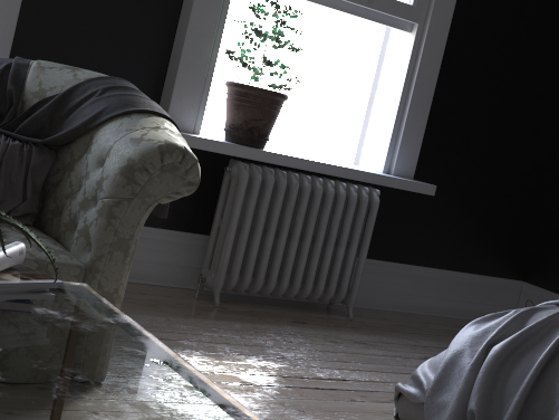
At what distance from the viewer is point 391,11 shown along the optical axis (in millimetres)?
6176

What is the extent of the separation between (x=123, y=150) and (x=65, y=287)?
4.16ft

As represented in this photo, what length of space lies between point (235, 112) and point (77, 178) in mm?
1676

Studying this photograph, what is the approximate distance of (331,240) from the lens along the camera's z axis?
597cm

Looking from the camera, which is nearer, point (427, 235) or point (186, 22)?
point (186, 22)

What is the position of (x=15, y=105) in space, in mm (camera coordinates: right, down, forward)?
(-1157, -457, 4316)

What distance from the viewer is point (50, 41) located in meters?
5.21

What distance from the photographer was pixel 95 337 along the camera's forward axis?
2.28m

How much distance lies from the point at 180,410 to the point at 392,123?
466cm

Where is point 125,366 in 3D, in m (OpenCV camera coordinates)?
(-0.32, 0.33, 2.11)

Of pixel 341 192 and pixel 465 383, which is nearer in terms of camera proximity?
pixel 465 383

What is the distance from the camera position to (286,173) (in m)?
5.71

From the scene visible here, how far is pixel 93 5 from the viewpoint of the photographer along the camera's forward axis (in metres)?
5.29

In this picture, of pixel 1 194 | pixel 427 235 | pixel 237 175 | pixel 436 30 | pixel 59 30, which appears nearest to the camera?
pixel 1 194

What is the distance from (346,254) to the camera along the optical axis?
20.2 ft

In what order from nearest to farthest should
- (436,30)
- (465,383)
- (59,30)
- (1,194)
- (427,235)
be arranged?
(465,383) → (1,194) → (59,30) → (436,30) → (427,235)

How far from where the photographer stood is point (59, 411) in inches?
69.3

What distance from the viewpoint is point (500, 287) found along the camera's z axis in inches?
288

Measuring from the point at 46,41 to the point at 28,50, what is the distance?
0.35 feet

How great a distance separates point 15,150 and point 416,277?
3.48m

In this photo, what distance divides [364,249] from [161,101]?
5.12 feet

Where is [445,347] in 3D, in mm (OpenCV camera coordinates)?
(997, 823, 5983)

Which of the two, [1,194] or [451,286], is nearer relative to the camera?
[1,194]
